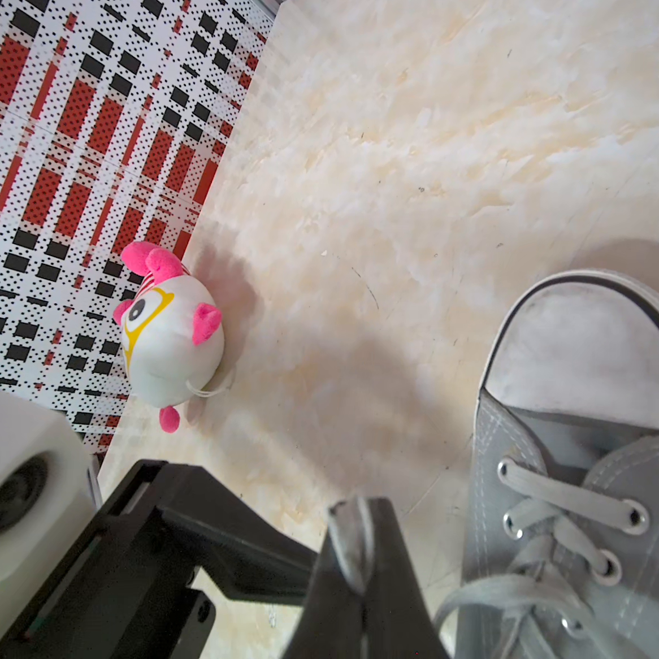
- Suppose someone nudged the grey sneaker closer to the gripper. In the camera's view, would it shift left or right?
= left
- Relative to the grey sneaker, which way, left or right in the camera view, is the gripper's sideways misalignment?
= left
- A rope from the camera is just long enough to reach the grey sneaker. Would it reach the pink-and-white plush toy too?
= no
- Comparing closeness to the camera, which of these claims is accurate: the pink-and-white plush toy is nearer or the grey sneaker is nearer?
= the grey sneaker is nearer
